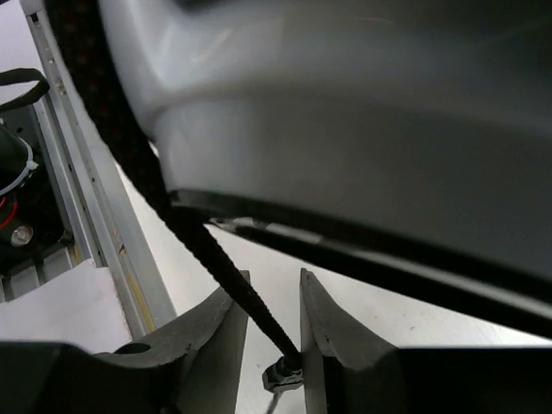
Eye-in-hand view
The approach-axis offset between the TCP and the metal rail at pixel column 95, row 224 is 136 mm.
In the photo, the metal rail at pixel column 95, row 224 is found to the left of the gripper.
